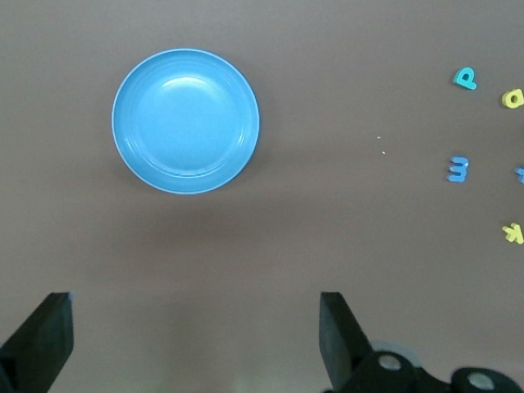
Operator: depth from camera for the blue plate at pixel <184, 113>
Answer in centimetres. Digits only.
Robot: 58.0
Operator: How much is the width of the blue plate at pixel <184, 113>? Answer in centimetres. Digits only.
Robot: 19.7
